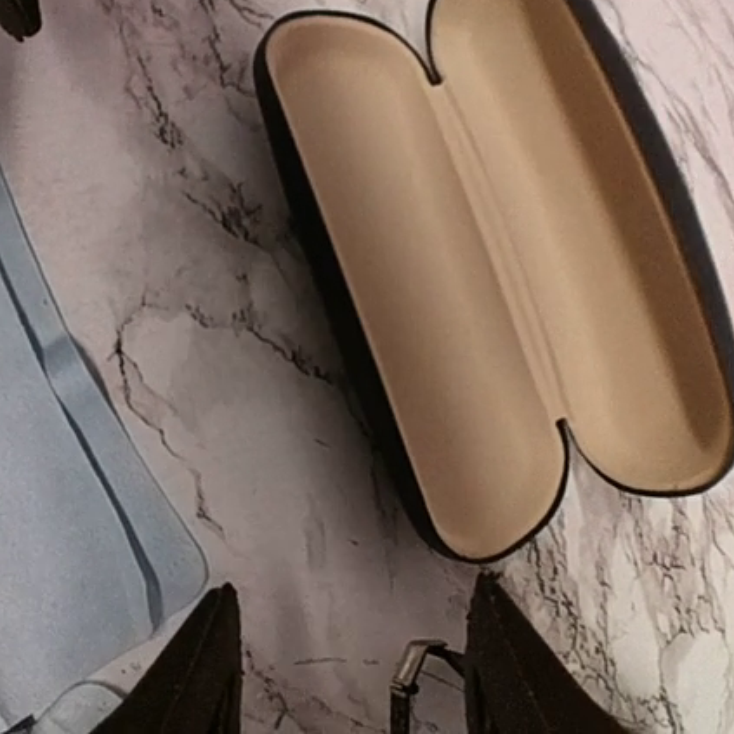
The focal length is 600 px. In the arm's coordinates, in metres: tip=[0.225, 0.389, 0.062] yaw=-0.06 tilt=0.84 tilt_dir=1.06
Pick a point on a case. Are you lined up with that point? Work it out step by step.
Case: at (497, 226)
Spot straight below the gripper: (262, 576)
Gap right in the picture ≈ 0.062 m
Gap up in the picture ≈ 0.095 m
Picture right, in the arm's axes = (cos(yaw), sin(yaw)) = (cos(-0.06), sin(-0.06)) = (0.998, -0.060)
Picture up, in the arm's axes = (-sin(yaw), cos(yaw)) = (0.060, 0.998)
Move = gap right × picture right + gap up × picture up = 0.062 × (0.998, -0.060) + 0.095 × (0.060, 0.998) = (0.068, 0.091) m
Goal = tip + move = (0.225, 0.389) + (0.068, 0.091) = (0.293, 0.480) m
Length of the move = √(0.068² + 0.091²) = 0.114 m
Lined up (within 0.02 m)? 0.114 ≥ 0.02, so no
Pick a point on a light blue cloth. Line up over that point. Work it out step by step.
Light blue cloth: at (26, 552)
Spot straight below the gripper: (262, 576)
Gap right in the picture ≈ -0.057 m
Gap up in the picture ≈ 0.005 m
Picture right, in the arm's axes = (cos(yaw), sin(yaw)) = (cos(-0.06), sin(-0.06)) = (0.998, -0.060)
Picture up, in the arm's axes = (-sin(yaw), cos(yaw)) = (0.060, 0.998)
Move = gap right × picture right + gap up × picture up = -0.057 × (0.998, -0.060) + 0.005 × (0.060, 0.998) = (-0.057, 0.008) m
Goal = tip + move = (0.225, 0.389) + (-0.057, 0.008) = (0.168, 0.397) m
Length of the move = √((-0.057)² + 0.008²) = 0.058 m
Lined up to begin with (within 0.02 m)? 0.058 ≥ 0.02, so no
